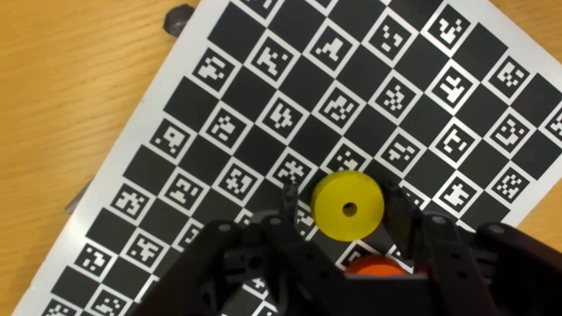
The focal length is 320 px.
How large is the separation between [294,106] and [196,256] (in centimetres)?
8.6

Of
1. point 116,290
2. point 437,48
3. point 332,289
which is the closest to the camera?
point 332,289

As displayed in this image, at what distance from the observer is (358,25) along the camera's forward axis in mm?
150

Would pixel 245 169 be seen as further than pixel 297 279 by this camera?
Yes

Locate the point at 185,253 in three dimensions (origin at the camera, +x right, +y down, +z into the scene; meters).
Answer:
(-0.031, 0.030, 0.104)

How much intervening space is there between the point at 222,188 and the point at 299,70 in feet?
0.231

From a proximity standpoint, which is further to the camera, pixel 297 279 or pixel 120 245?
pixel 120 245

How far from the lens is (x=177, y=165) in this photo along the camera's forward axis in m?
0.162

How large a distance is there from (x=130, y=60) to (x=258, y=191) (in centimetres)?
9.7

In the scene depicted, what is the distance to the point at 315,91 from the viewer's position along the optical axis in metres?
0.156

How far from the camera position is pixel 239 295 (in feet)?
0.593

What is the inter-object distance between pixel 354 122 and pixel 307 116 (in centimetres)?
2.3

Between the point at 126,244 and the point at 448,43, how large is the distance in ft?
0.629

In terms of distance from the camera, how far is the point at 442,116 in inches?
6.35

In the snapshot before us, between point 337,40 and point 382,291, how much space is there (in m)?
0.111

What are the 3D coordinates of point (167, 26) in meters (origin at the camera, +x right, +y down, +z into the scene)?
(-0.055, -0.064, 0.155)

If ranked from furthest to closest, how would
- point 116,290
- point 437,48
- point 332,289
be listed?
point 116,290 → point 437,48 → point 332,289

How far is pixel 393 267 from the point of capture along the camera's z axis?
0.555 ft

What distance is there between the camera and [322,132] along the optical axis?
0.528 feet

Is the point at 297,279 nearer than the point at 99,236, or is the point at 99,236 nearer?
the point at 297,279

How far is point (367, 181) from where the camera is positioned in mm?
153

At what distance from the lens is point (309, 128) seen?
0.160 m

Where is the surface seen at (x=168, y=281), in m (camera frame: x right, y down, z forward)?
(-0.032, 0.034, 0.091)
